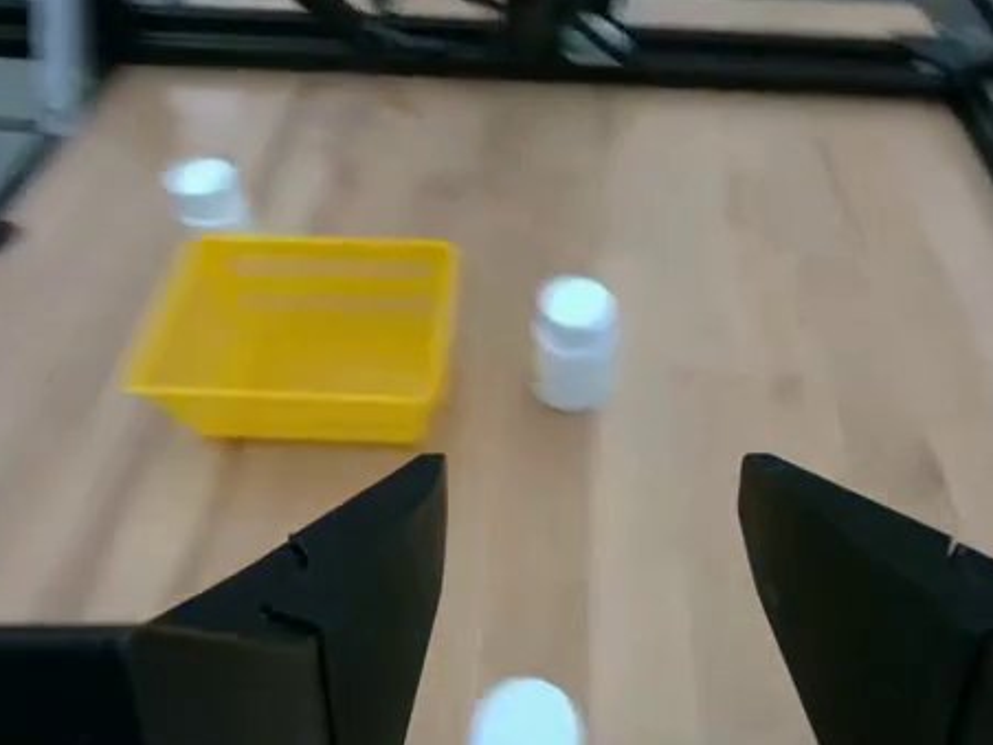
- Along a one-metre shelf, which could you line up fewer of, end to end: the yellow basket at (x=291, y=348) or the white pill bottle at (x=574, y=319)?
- The yellow basket
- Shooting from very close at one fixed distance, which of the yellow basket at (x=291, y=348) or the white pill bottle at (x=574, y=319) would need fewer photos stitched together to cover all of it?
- The white pill bottle
